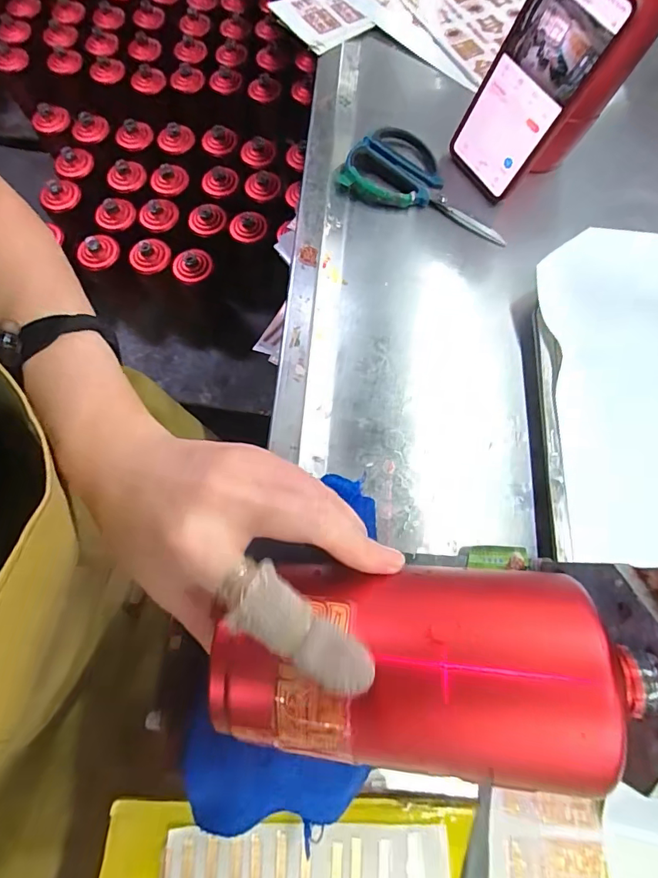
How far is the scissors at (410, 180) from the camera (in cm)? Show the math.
Opposite edges: (335, 184), (502, 238)
Real size parallel to the image plane ≈ 16.4 cm
Size in the image = √((502 - 335)² + (238 - 184)²) = 176 px
Focal length ≈ 460 px
Depth = focal length · real size / size in the image = 460 · 16.4 / 176 = 42.9 cm
